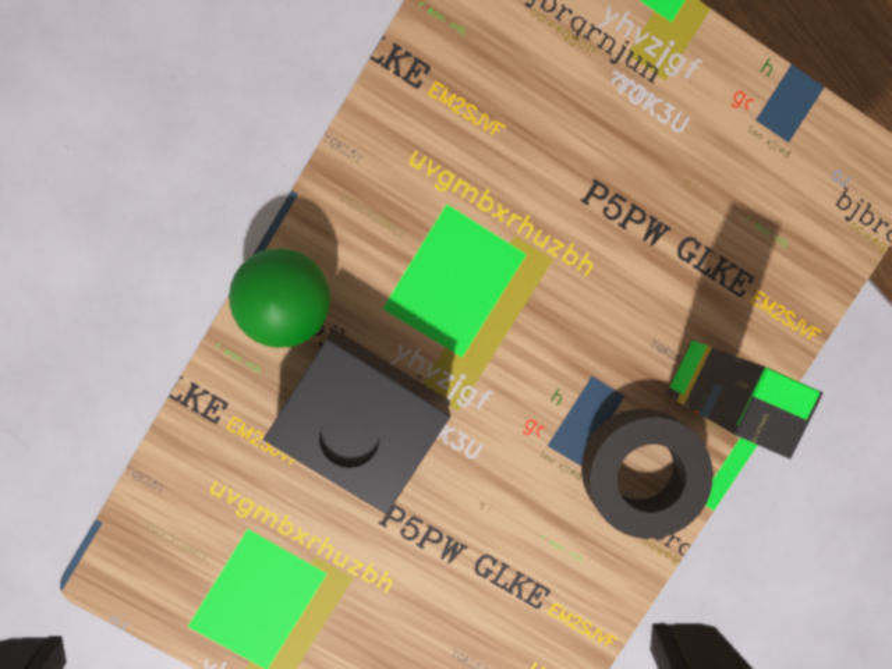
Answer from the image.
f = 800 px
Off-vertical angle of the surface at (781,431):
90 deg
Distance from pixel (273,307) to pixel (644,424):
6.8 in
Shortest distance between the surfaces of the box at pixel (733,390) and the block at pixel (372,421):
4.1 in
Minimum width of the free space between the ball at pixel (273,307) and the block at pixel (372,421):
0.2 in
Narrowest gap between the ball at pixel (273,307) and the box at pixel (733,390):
6.4 in
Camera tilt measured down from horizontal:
83 deg
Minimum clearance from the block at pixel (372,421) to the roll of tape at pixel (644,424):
2.8 in
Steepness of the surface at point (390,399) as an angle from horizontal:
0 deg
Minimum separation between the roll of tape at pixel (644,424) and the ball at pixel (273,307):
5.3 in
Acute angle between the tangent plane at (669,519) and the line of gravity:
90 deg
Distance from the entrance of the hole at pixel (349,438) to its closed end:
0.2 in
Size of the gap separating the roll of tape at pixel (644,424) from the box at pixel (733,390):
0.3 in
